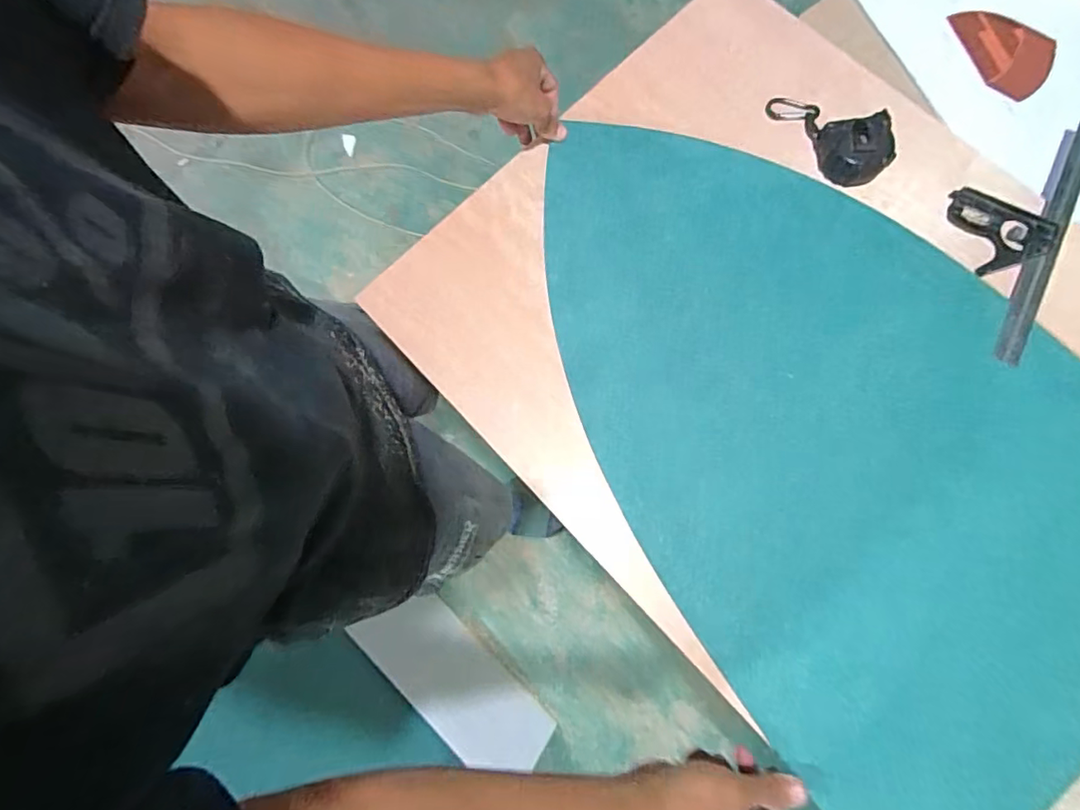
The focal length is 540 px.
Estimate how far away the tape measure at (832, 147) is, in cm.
58.3
